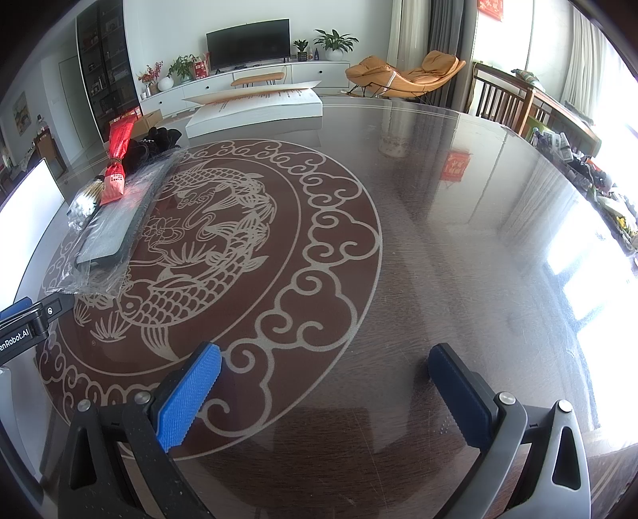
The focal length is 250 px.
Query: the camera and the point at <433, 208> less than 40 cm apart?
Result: yes
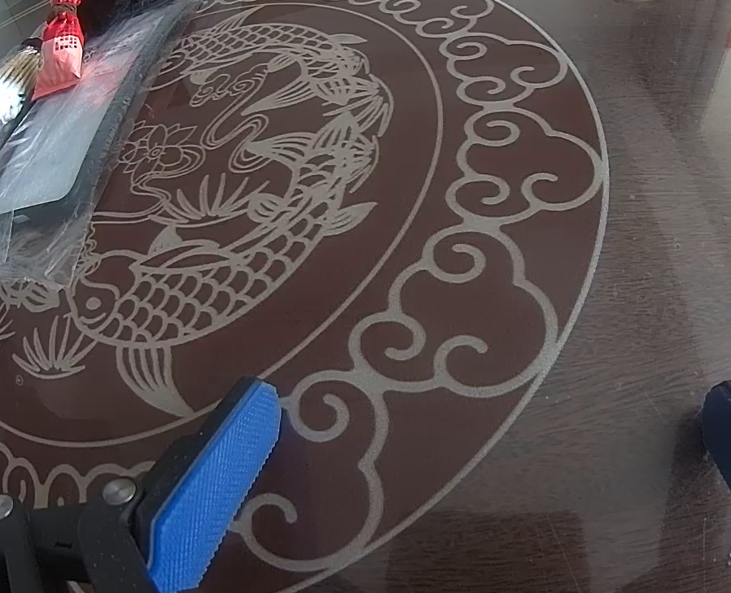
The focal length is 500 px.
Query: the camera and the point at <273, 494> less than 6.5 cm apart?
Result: no
